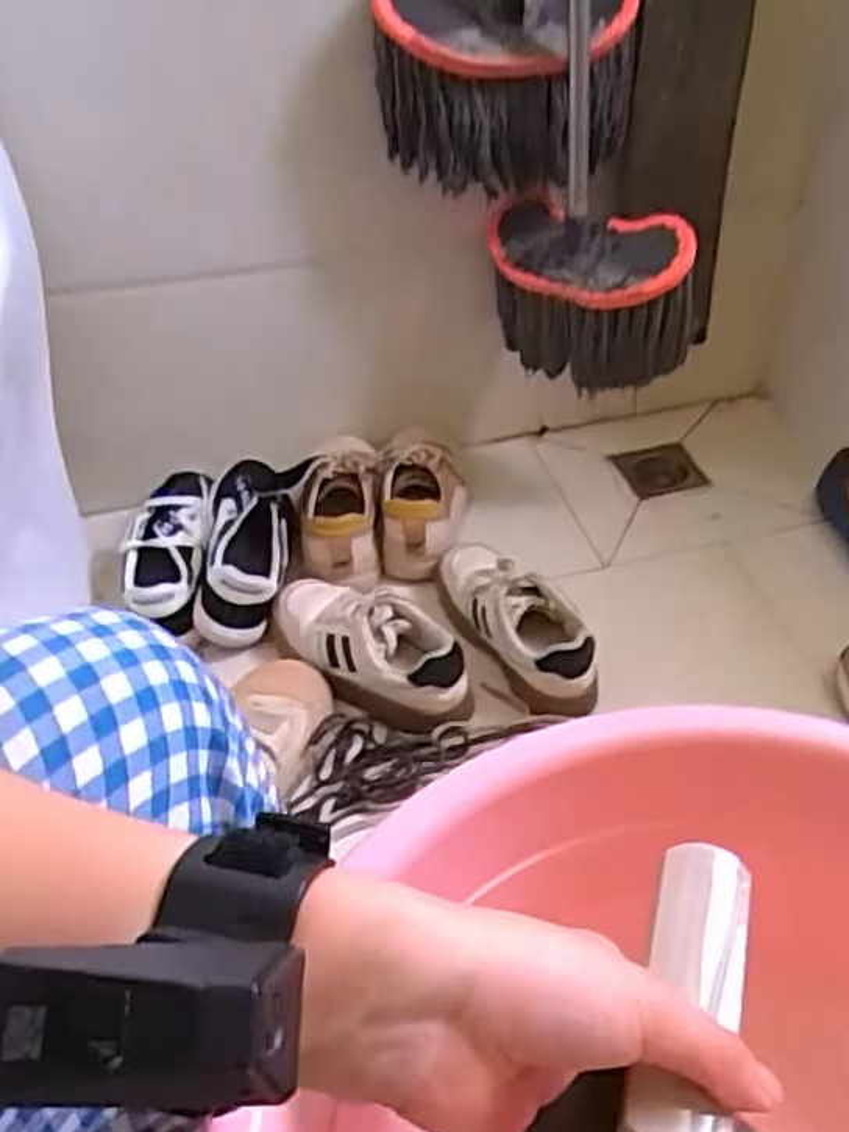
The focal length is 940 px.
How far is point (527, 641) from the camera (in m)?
0.909
